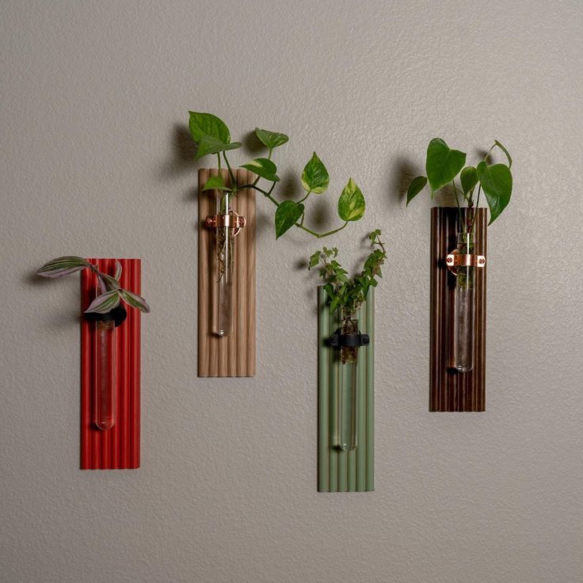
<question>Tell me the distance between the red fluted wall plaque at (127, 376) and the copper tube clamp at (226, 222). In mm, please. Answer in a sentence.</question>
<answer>The distance of the red fluted wall plaque at (127, 376) from the copper tube clamp at (226, 222) is about 239 mm.</answer>
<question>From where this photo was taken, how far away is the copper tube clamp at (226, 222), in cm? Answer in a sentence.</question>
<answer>The z-distance from the camera to the copper tube clamp at (226, 222) is 101.3 cm.</answer>
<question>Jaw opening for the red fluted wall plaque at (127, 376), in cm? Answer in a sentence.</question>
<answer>From the image, the width of the red fluted wall plaque at (127, 376) is estimated at 7.4 cm.</answer>
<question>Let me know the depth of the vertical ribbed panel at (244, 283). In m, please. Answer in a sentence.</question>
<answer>The vertical ribbed panel at (244, 283) has a depth from the camera of 1.048 m.</answer>
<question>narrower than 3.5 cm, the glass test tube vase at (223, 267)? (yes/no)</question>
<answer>yes</answer>
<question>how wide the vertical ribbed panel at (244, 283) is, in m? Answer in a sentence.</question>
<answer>A grasp on the vertical ribbed panel at (244, 283) requires a jaw opening of about 0.073 m.</answer>
